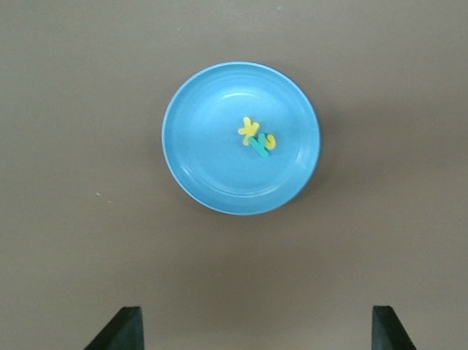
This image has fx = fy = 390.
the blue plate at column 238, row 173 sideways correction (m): 0.050 left
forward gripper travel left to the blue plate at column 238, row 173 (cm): 36.1
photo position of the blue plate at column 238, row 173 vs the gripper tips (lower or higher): higher
